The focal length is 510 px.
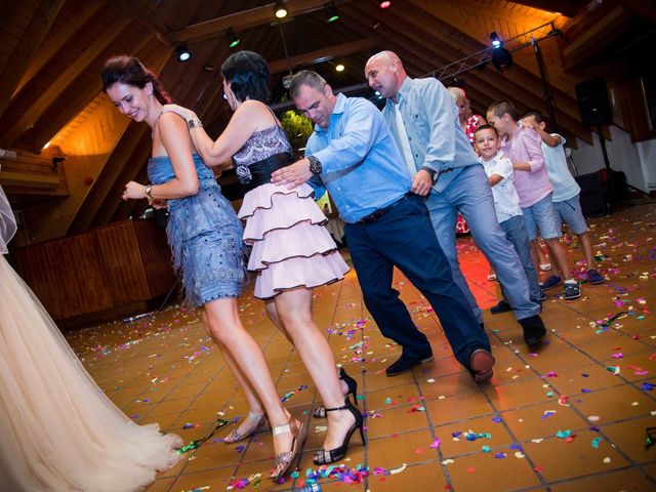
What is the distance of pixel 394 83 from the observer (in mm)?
2678

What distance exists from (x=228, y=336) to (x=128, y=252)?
742 cm

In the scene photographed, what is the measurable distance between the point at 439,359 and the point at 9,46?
235 inches

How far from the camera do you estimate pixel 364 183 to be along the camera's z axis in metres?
2.29

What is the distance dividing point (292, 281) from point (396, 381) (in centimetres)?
100

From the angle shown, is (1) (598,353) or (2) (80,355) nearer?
(1) (598,353)

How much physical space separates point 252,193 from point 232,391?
1.58 metres

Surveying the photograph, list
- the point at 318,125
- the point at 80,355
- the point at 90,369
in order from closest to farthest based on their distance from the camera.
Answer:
the point at 318,125 < the point at 90,369 < the point at 80,355

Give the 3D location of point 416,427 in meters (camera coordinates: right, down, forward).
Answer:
(0.35, 0.72, 2.01)

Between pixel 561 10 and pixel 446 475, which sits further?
pixel 561 10

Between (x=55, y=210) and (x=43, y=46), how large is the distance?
3947 mm

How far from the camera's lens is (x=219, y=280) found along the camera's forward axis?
2.06 meters

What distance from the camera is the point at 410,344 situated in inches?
107

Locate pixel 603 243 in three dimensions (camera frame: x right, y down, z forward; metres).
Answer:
(2.99, -0.03, 5.52)

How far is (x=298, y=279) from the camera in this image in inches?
75.2

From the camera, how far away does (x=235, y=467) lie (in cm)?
205

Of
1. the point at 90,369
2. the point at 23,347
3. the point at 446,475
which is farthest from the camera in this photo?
the point at 90,369

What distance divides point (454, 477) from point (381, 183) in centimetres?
123

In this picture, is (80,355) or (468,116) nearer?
(468,116)

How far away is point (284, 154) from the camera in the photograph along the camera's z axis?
2041 millimetres

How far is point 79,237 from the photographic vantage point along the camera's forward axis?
28.9ft

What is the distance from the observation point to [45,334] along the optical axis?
2145 mm

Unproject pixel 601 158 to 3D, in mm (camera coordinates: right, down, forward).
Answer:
(5698, -1828, 10609)
